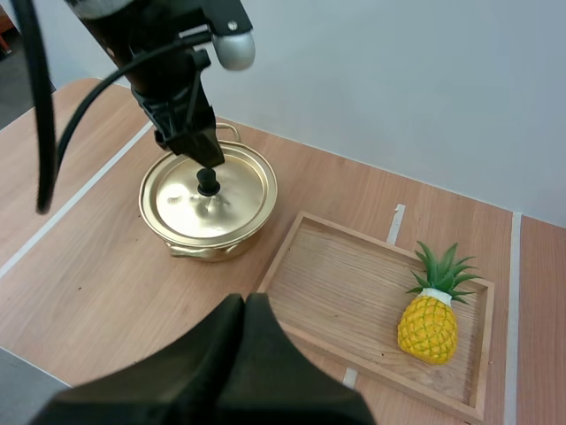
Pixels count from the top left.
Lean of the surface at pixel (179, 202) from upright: 77°
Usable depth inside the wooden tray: 1.6 centimeters
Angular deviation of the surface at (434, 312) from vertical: 80°
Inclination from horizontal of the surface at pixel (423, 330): 26°
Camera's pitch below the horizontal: 54°
